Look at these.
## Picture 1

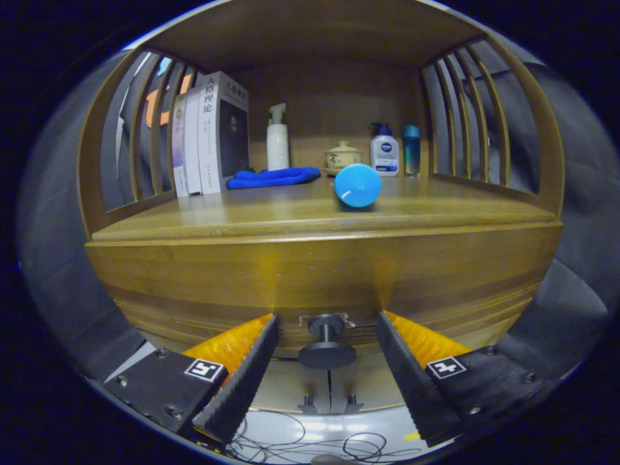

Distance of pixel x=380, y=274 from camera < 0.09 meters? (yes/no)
no

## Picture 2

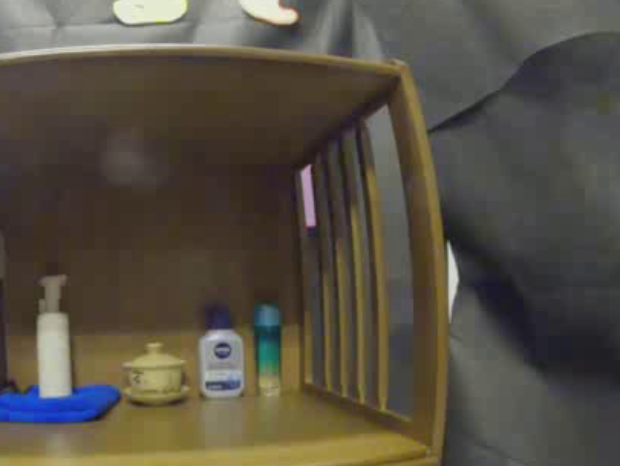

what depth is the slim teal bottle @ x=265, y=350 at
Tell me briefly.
Approximately 0.713 meters.

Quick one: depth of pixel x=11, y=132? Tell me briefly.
0.489 meters.

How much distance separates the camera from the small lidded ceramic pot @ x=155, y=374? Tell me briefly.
0.601 meters from the camera.

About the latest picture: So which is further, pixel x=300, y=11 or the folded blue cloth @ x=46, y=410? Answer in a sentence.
It would be pixel x=300, y=11.

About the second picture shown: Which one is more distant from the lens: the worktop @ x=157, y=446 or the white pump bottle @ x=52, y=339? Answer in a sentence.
The white pump bottle is more distant.

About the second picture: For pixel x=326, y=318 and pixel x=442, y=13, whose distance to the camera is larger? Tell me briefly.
Probably pixel x=442, y=13.

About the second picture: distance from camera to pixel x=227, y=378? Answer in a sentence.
Its depth is about 0.667 meters.

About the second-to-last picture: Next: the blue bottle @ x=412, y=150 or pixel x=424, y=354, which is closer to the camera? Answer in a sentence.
Pixel x=424, y=354 is in front.

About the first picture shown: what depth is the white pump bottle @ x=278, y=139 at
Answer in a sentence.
It's 0.467 meters away.

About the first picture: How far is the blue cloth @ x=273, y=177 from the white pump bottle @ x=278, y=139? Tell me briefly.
roughly 0.154 meters

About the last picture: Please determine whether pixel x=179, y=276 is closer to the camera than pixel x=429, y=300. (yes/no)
no

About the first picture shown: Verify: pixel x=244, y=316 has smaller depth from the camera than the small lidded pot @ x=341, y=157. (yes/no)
yes

